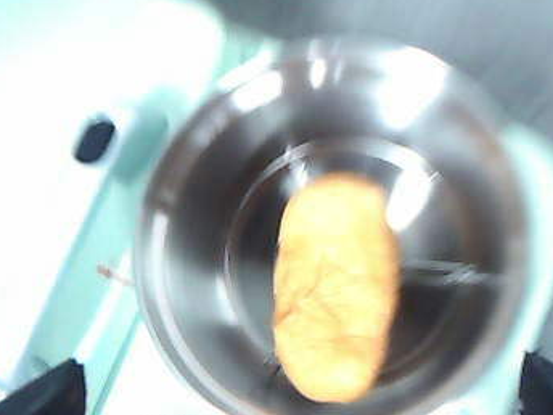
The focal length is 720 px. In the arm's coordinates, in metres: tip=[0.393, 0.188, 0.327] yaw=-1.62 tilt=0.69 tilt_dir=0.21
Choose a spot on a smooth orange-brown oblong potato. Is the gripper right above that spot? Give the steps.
Smooth orange-brown oblong potato: pixel (338, 287)
Going straight down, the gripper lands at: (385, 404)
Error right in the image ≈ -0.017 m
Error up in the image ≈ 0.043 m
Image right, in the arm's axes = (cos(yaw), sin(yaw)) = (cos(-1.62), sin(-1.62)) = (-0.049, -0.999)
Image up, in the arm's axes = (-sin(yaw), cos(yaw)) = (0.999, -0.049)
Move = error right · image right + error up · image up = -0.017 · (-0.049, -0.999) + 0.043 · (0.999, -0.049) = (0.044, 0.015) m
Target = tip + move = (0.393, 0.188) + (0.044, 0.015) = (0.437, 0.203) m
Length of the move = √(0.044² + 0.015²) = 0.046 m
Lined up (within 0.02 m)? 0.046 ≥ 0.02, so no
